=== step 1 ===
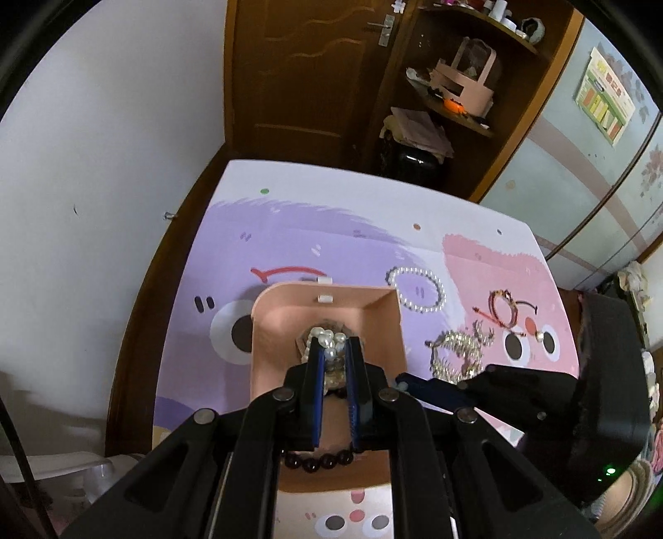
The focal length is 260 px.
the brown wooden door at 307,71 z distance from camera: 39.3 inches
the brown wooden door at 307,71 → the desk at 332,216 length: 47.7 inches
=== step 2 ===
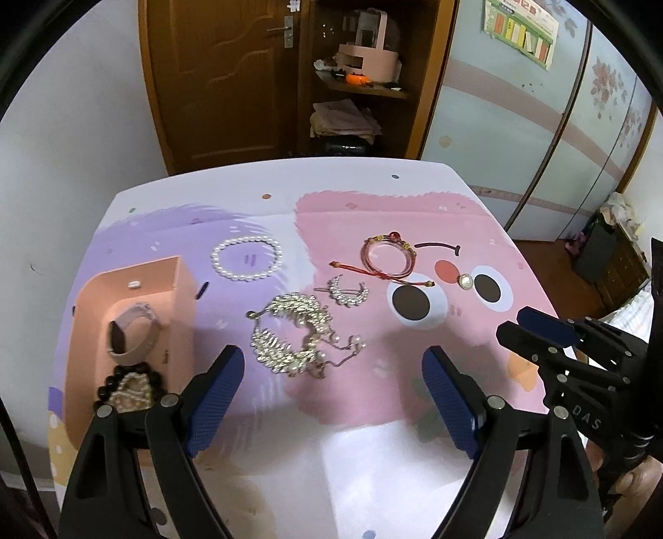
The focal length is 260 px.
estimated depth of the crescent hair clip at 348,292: 9.9 inches
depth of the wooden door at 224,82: 37.8 inches
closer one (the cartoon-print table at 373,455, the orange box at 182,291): The cartoon-print table
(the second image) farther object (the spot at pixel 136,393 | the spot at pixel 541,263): The spot at pixel 541,263
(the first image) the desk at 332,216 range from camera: 13.5 inches
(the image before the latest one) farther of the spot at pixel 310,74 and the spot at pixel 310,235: The spot at pixel 310,74
